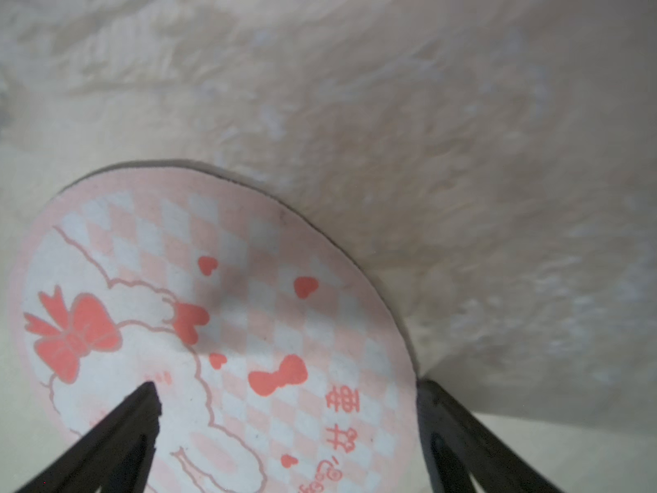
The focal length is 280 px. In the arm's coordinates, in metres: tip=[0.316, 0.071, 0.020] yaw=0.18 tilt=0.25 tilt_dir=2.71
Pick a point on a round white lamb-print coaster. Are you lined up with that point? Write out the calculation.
Round white lamb-print coaster: pixel (176, 283)
Where the gripper would land: (293, 384)
Gap right in the picture ~ -0.044 m
Gap up in the picture ~ 0.034 m
Picture right, in the arm's axes = (cos(yaw), sin(yaw)) = (cos(0.18), sin(0.18)) = (0.984, 0.179)
Picture up, in the arm's axes = (-sin(yaw), cos(yaw)) = (-0.179, 0.984)
Move = gap right * picture right + gap up * picture up = -0.044 * (0.984, 0.179) + 0.034 * (-0.179, 0.984) = (-0.049, 0.026) m
New position = tip + move = (0.316, 0.071) + (-0.049, 0.026) = (0.267, 0.097) m
Length of the move = sqrt((-0.049)**2 + 0.026**2) = 0.055 m
Lined up (within 0.02 m)? 0.055 >= 0.02, so no
